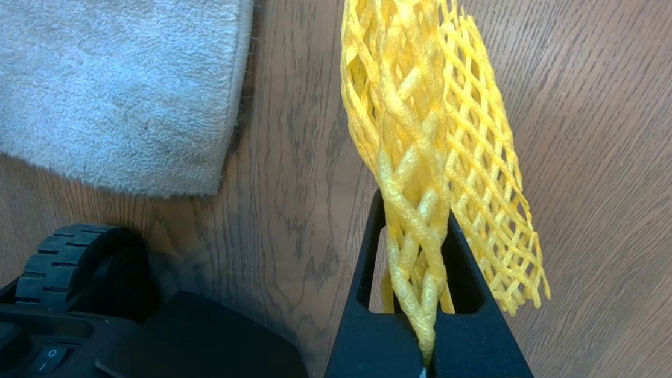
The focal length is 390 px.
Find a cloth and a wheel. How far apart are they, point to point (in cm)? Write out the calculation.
Cloth: pixel (118, 59), depth ≈ 37.0 cm
Wheel: pixel (73, 252), depth ≈ 39.1 cm
Difference across the image ≈ 19.9 cm
Depth difference = 39.1 − 37.0 = 2.1 cm
Total distance = √(difference across the image² + depth difference²) = √(19.9² + 2.1²) = 20.0 cm
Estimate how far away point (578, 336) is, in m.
0.52
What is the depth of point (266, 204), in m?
0.46
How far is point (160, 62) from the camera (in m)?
0.37
